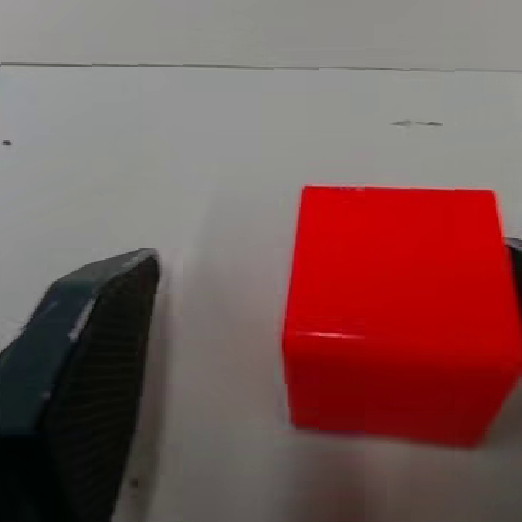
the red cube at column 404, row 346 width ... 0.031m
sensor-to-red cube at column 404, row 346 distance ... 0.073m
